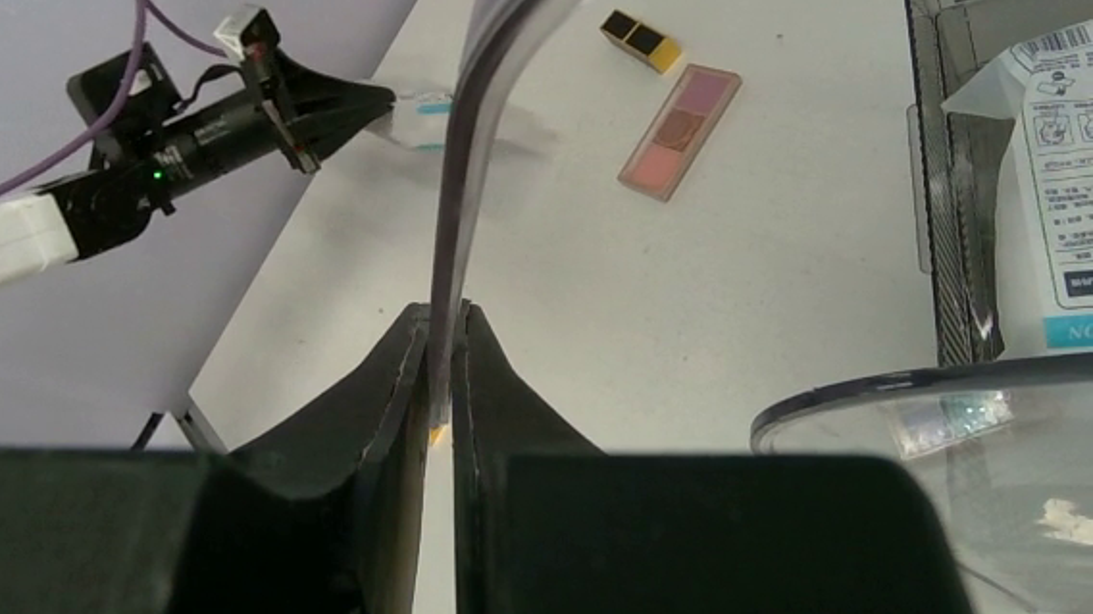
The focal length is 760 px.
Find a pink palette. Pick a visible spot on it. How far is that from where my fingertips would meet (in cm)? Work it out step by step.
Where the fingertips would meet: pixel (445, 318), depth ≈ 14.9 cm
Pink palette: pixel (701, 97), depth ≈ 55.0 cm
Ahead = object depth - fingertip depth = 55.0 - 14.9 = 40.1 cm
Right of the fingertips ≈ 17.0 cm
Down from the fingertips ≈ -11.7 cm
Total distance = sqrt(ahead^2 + right^2 + down^2) = sqrt(40.1^2 + 17.0^2 + (-11.7)^2) = 45.1 cm
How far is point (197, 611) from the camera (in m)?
0.03
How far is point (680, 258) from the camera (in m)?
0.51
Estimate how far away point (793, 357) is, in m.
0.43
